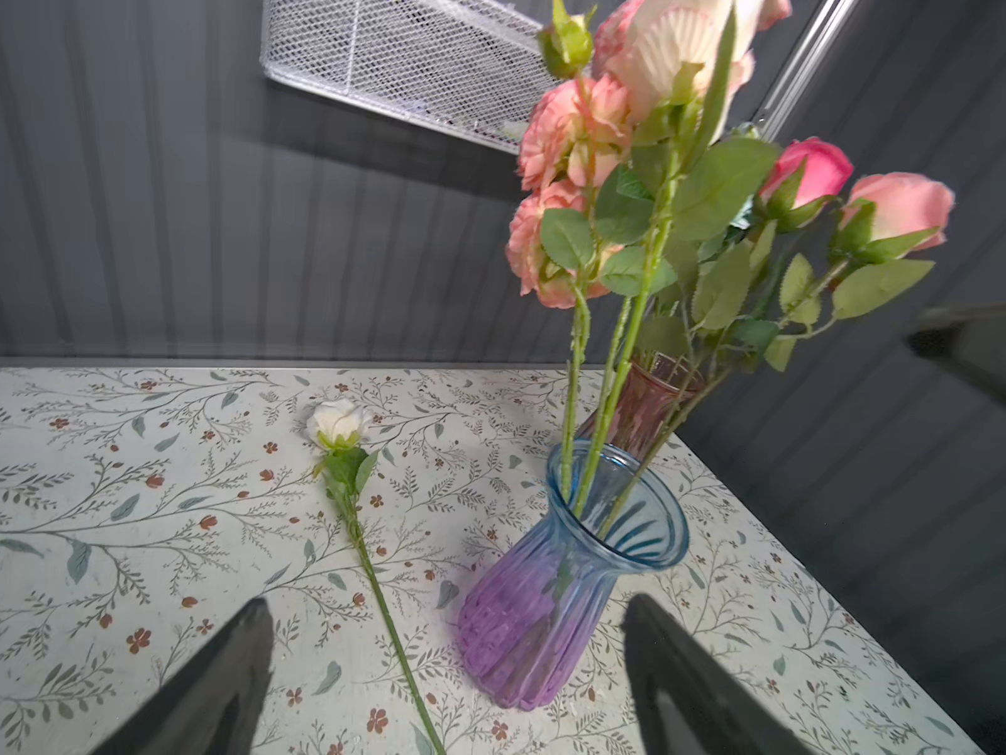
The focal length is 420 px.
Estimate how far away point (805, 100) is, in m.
0.677
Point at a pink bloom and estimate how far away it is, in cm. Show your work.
Location: (914, 200)
Edges: (892, 237), (907, 173)
Size in the image = √((907 − 892)² + (237 − 173)²) = 66 px
True size ≈ 3.9 cm
Distance = focal length × true size / size in the image = 420 × 3.9 / 66 = 24.8 cm
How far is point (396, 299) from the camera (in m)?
0.681
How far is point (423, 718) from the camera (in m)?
0.349
